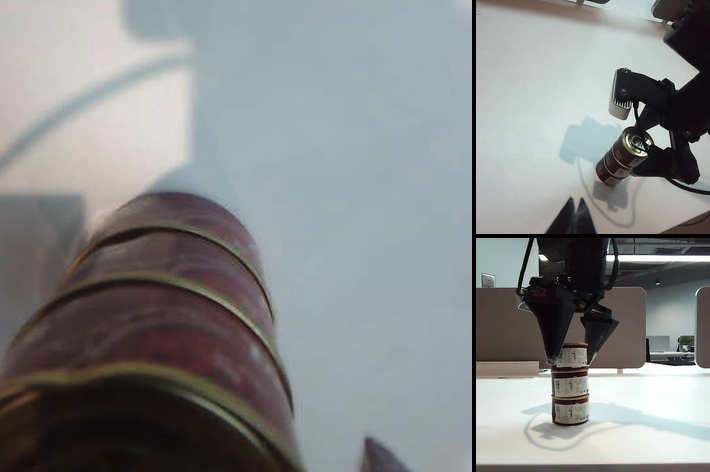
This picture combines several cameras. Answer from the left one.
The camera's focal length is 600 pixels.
Are the gripper fingertips closer than 4 centimeters to the gold lid at (x=111, y=463)? True or false?
Answer:
true
